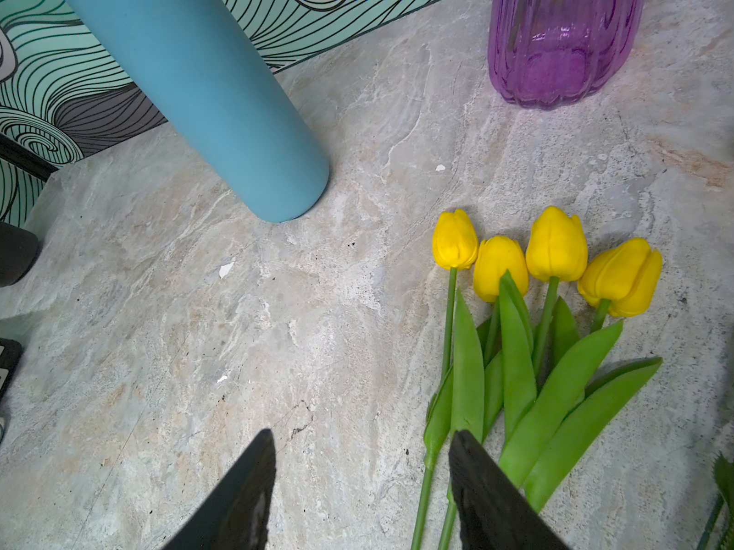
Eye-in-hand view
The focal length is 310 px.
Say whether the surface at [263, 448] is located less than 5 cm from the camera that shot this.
nope
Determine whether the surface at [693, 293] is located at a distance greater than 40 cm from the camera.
nope
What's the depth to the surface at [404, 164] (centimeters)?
31.8 cm
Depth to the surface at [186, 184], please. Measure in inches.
17.6 in
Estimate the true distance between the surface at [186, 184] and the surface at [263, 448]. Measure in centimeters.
46.7 cm
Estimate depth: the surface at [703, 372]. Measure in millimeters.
180 mm
